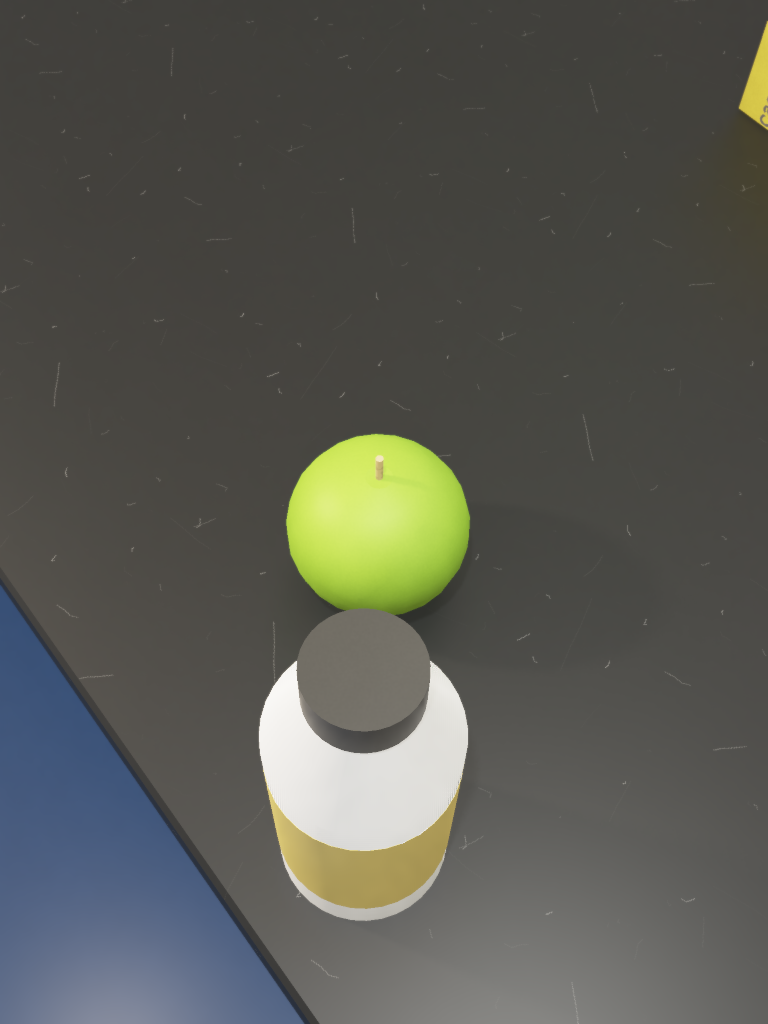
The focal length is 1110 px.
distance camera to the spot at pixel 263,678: 37.7 cm
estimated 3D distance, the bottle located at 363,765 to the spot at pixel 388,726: 1.9 cm
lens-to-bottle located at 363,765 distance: 25.3 cm
